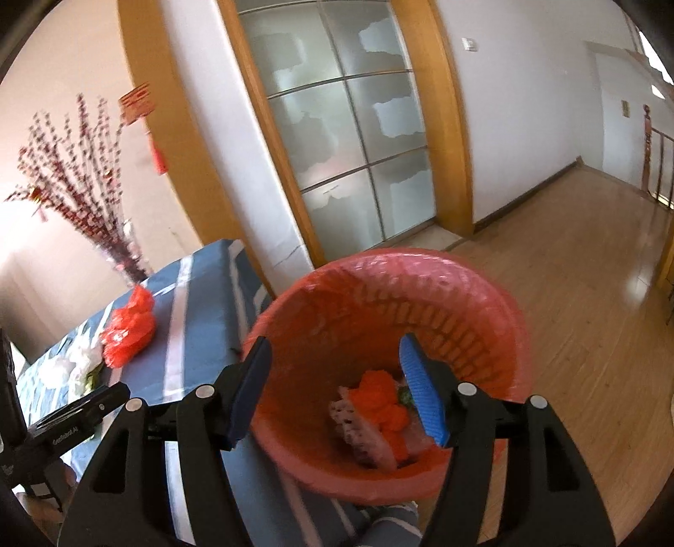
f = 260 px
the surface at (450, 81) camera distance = 947 millimetres
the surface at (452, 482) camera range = 40 millimetres
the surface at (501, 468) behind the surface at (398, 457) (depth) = 288 millimetres
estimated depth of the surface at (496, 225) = 1550 millimetres
